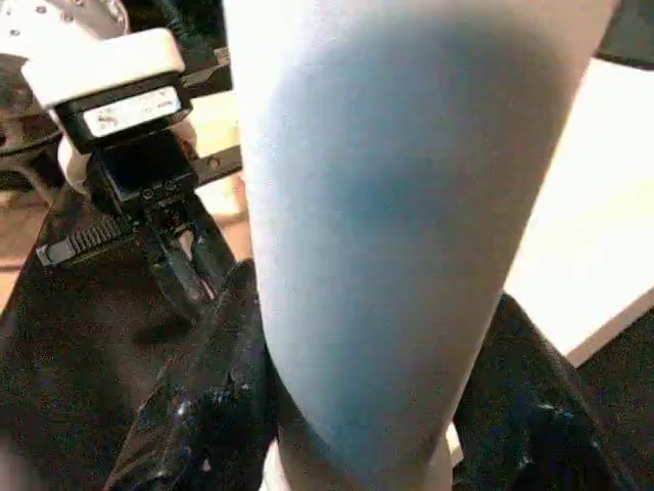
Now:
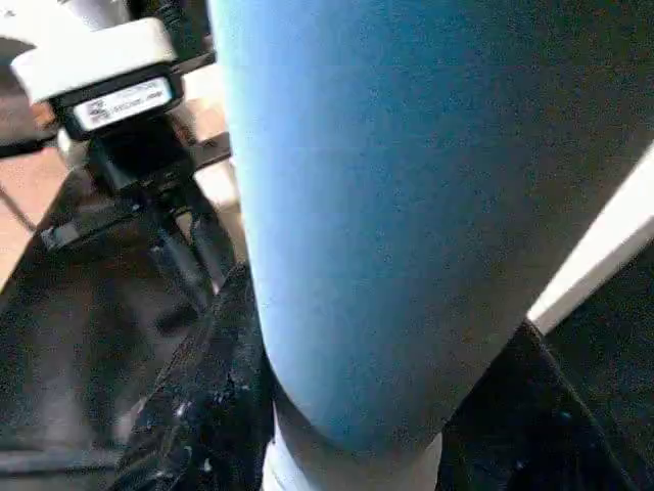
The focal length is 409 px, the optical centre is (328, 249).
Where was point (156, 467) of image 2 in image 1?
on the gripper
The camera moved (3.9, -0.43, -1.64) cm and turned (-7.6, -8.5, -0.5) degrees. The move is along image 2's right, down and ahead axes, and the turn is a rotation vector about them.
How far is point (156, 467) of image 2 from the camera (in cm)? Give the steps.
In image 1: it moves with the camera, so can't triangulate
Depth ≈ 5.2 cm
